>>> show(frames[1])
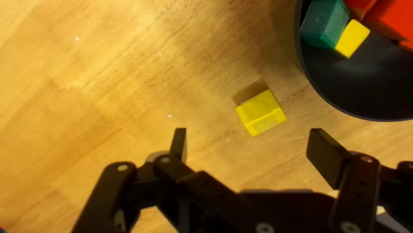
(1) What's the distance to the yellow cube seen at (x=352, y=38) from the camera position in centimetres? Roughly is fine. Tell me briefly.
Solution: Close to 22 centimetres.
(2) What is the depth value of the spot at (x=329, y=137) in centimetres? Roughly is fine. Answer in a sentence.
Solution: The camera is 14 centimetres from the spot at (x=329, y=137).
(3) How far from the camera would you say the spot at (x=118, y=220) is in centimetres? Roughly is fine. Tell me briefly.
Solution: About 8 centimetres from the camera.
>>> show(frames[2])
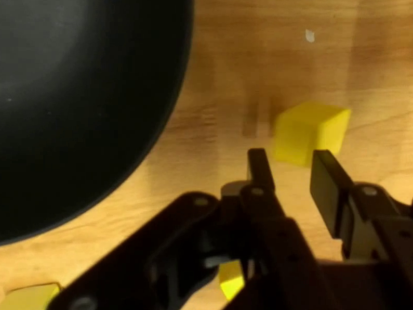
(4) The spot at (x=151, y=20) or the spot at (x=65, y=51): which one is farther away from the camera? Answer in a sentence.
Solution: That would be the spot at (x=65, y=51).
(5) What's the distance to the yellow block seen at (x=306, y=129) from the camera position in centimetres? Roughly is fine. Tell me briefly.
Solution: Roughly 17 centimetres from the viewpoint.
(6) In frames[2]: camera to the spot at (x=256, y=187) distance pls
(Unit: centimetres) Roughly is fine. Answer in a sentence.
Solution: It's roughly 13 centimetres from the lens.
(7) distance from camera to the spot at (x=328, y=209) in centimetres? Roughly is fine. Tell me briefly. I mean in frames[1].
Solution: Roughly 9 centimetres from the viewpoint.
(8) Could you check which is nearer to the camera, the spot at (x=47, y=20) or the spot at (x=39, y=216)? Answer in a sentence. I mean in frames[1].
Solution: The spot at (x=47, y=20) is closest.
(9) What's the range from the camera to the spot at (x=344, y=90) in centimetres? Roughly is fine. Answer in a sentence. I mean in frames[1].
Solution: I'd say 22 centimetres.
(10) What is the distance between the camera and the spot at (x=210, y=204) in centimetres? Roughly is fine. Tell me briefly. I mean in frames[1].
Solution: 8 centimetres.
